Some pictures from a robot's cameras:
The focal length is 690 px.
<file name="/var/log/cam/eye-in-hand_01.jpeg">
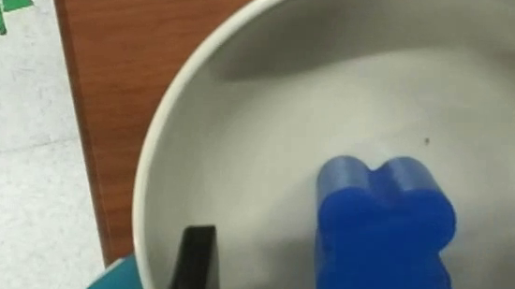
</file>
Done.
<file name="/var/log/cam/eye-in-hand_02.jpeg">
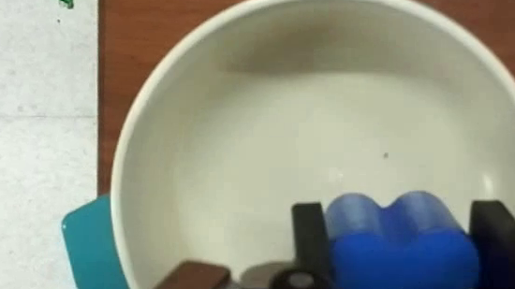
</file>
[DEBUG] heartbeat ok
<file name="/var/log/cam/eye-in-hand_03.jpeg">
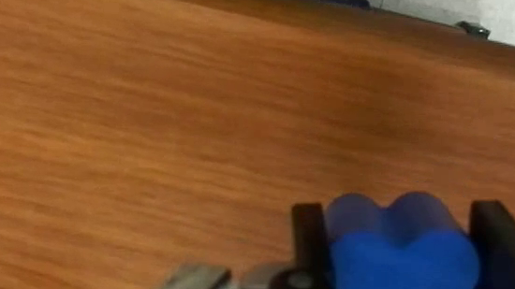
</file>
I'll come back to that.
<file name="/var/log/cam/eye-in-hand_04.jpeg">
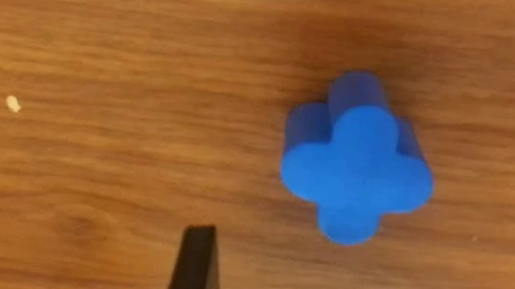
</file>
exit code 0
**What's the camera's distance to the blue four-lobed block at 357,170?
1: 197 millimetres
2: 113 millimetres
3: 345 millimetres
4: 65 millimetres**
1

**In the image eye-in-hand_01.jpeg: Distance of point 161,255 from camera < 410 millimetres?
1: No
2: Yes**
2

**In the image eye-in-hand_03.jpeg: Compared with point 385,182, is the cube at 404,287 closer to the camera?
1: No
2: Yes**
2

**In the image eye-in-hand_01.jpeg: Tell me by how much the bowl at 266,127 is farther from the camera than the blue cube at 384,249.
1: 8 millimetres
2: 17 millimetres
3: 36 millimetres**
3

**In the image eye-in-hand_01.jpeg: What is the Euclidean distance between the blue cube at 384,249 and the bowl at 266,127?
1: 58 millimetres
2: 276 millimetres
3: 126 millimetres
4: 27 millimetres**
1

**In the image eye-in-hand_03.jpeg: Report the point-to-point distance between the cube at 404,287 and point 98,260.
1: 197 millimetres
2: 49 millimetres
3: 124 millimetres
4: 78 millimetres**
3

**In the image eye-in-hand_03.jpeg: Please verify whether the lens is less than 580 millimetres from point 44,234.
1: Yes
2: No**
1

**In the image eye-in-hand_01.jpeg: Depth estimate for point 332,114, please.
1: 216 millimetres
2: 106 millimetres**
1

